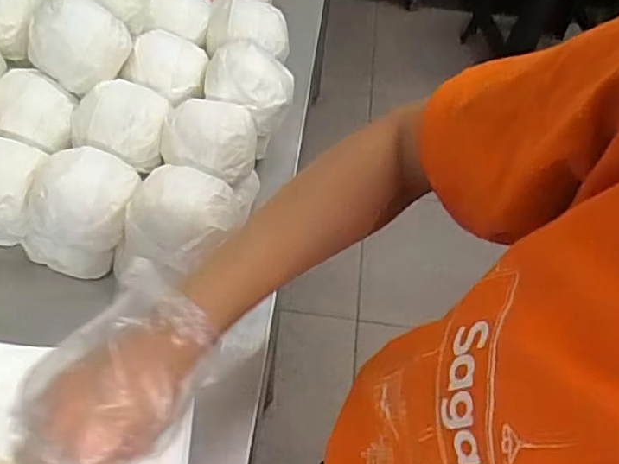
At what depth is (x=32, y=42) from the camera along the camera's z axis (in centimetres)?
51.7

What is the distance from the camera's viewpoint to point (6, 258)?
1.815ft

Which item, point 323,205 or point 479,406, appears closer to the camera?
point 479,406

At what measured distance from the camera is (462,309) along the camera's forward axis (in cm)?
28.0

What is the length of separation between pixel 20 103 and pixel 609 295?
480 millimetres

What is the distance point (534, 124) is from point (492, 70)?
0.073 meters

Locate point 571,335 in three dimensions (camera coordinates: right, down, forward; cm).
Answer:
(9.5, 3.7, 22.9)

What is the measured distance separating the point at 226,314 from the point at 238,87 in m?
0.253

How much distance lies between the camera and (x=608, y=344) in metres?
0.215

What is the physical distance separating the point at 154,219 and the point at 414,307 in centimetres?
110.6

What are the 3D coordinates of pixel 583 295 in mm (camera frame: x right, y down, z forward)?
(100, 23, 230)

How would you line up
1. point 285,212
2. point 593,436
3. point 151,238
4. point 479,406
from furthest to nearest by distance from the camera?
point 151,238
point 285,212
point 479,406
point 593,436

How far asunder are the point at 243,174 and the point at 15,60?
0.805 ft

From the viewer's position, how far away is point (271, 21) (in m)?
0.601

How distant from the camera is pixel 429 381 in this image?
0.276m

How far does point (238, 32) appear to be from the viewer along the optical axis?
586mm

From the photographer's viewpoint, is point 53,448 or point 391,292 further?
point 391,292

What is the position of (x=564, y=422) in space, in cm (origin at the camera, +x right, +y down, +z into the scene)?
(8.7, 6.5, 21.8)

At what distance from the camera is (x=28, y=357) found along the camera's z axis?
491 millimetres

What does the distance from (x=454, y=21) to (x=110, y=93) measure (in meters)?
1.754

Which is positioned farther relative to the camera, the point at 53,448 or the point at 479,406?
the point at 53,448

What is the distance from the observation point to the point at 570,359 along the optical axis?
0.737ft

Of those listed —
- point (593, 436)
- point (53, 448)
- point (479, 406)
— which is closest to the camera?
point (593, 436)
